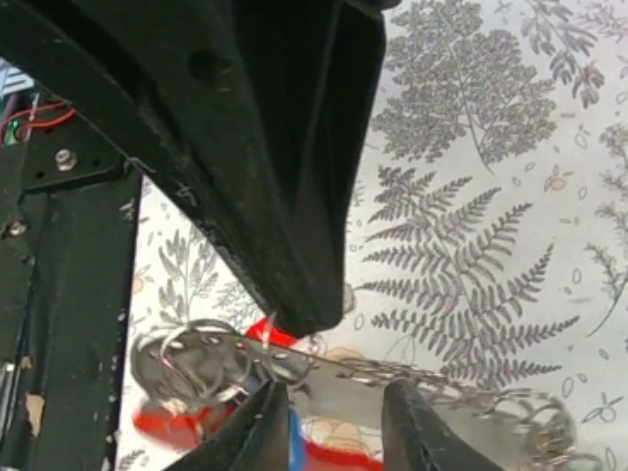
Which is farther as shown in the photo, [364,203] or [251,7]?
[364,203]

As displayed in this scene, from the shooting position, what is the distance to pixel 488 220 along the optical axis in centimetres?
38.8

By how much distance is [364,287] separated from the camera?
384 millimetres

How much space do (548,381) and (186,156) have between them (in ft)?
0.758

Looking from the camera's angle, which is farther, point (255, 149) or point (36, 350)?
point (36, 350)

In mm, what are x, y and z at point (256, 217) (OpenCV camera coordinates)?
(-13, -4, 166)

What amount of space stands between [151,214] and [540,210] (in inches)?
8.93

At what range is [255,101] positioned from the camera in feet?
0.495

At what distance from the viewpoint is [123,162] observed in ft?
1.569

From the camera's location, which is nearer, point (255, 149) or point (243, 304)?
point (255, 149)

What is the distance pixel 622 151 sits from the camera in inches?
15.51

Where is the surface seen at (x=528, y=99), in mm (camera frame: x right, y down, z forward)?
(124, -78, 433)

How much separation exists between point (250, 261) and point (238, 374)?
0.106 feet

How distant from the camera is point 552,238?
0.373 metres

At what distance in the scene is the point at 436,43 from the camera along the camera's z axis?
1.572 ft

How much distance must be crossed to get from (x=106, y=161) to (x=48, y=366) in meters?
0.141

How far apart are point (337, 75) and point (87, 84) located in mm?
65

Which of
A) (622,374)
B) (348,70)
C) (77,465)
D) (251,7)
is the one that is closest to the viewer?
(251,7)

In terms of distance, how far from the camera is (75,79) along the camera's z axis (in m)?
0.149

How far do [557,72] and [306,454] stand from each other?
0.875 feet

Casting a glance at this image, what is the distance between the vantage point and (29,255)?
0.454 meters

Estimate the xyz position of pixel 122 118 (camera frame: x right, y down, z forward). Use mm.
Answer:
(-39, -24, 157)

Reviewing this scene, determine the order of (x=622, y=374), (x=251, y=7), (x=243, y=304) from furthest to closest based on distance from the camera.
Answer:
(x=243, y=304) → (x=622, y=374) → (x=251, y=7)
